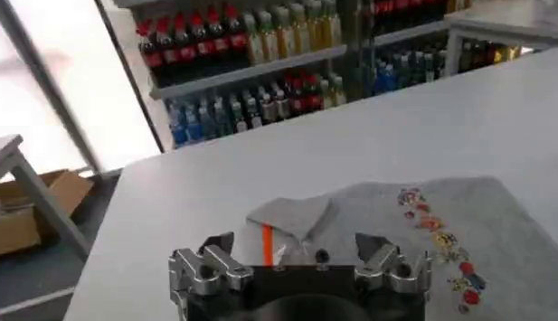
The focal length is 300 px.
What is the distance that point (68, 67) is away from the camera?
170.2 cm

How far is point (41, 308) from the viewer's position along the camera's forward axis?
4.035ft

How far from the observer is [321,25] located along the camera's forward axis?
4.293ft

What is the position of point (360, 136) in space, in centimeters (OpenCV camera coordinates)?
(14.5, -4.2, 53.5)

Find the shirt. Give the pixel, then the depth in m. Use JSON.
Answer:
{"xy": [430, 240], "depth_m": 0.303}

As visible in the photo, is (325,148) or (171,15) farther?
(171,15)

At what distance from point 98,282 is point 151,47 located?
1077 millimetres

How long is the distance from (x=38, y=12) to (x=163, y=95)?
3.160 ft

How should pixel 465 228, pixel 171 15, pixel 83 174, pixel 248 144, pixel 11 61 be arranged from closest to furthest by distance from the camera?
pixel 465 228 < pixel 248 144 < pixel 171 15 < pixel 11 61 < pixel 83 174

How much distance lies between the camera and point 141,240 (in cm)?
40.6

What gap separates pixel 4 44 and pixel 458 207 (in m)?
2.207

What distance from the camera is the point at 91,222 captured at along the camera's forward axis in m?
1.699

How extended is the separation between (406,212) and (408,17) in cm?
134.2

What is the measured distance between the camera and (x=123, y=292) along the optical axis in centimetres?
33.8

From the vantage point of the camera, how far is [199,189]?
1.589 feet

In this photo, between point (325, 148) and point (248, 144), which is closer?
point (325, 148)

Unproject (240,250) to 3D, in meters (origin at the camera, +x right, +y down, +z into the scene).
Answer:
(-0.048, 0.109, 0.362)

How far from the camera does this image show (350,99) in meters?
1.486
